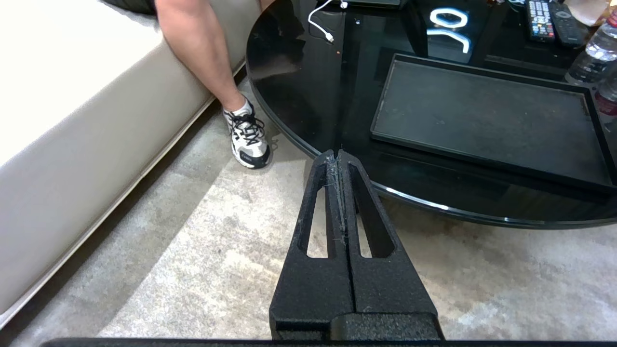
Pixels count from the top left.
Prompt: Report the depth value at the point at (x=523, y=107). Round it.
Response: 55 centimetres

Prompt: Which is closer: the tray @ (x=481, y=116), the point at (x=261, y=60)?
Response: The tray @ (x=481, y=116)

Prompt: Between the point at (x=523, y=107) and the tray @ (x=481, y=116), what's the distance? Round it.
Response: 9 centimetres

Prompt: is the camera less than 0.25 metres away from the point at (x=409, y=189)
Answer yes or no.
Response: No

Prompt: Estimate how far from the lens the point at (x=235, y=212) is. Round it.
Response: 95 centimetres

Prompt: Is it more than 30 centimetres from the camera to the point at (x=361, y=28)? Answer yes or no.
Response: Yes

